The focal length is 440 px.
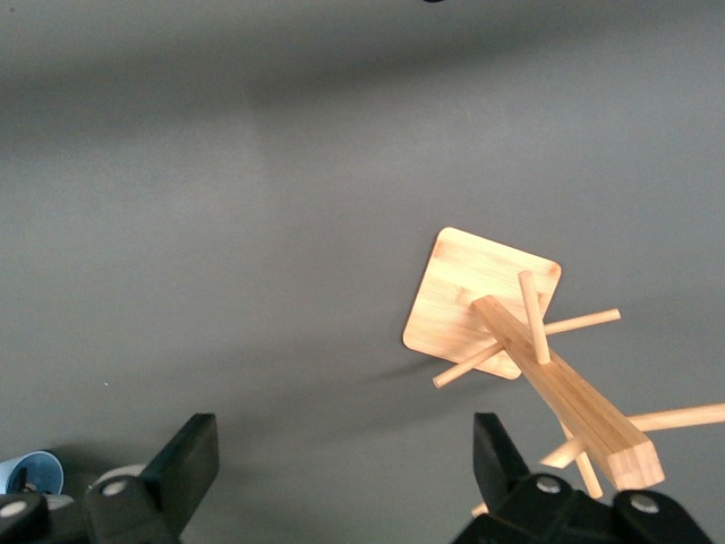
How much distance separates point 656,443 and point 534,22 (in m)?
0.562

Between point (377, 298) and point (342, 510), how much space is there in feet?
1.005

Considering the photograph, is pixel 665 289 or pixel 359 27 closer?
pixel 359 27

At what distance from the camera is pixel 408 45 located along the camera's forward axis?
1.678 ft

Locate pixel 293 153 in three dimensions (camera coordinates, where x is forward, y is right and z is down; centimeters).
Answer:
(53.3, -8.7, -14.6)

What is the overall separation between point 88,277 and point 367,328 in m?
0.366

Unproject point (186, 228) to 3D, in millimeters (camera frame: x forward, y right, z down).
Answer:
(550, -225, -57)

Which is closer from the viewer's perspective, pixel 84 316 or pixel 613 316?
pixel 613 316

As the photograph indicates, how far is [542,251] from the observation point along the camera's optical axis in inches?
21.48

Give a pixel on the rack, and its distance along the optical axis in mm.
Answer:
[532, 351], 360 mm

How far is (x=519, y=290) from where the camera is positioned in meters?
0.545

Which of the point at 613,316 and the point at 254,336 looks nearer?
the point at 613,316

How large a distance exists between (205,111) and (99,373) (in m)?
0.372

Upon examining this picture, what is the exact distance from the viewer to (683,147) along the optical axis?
524 millimetres

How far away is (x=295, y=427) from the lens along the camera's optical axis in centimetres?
58.9

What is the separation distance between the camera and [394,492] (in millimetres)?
602

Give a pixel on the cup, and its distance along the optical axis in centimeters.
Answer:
(28,469), 57.4 centimeters

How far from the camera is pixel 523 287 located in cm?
30.3

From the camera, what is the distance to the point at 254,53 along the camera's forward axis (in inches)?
20.31
